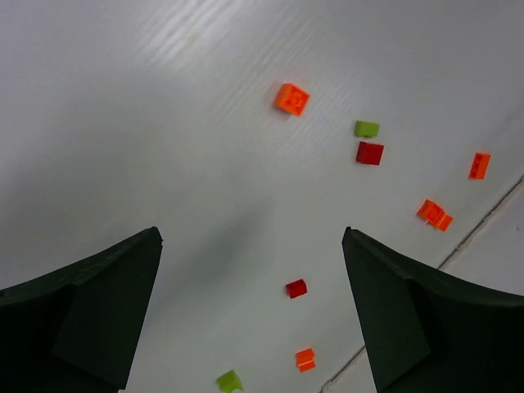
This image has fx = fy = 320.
Swiping the orange double brick at 304,358 toward the gripper: right or left, from the camera's view?
Answer: left
To push the green brick at 364,128 away from the gripper, which side of it should your hand go on, right or left, as seen from the camera?
Answer: left
